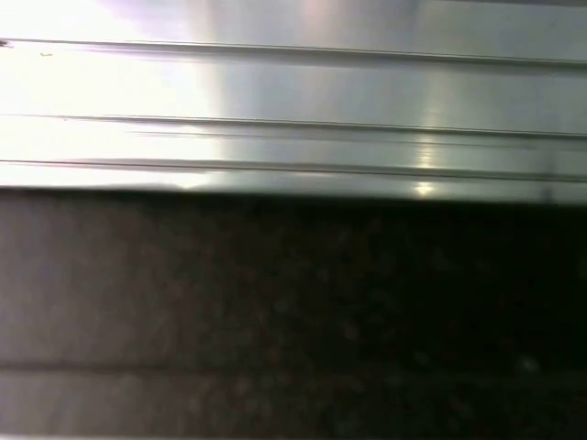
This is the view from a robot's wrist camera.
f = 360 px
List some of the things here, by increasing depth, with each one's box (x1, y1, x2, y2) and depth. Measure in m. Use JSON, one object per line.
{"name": "silver metal panel", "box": [0, 0, 587, 60], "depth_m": 0.191}
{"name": "silver metal panel", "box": [0, 49, 587, 134], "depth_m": 0.194}

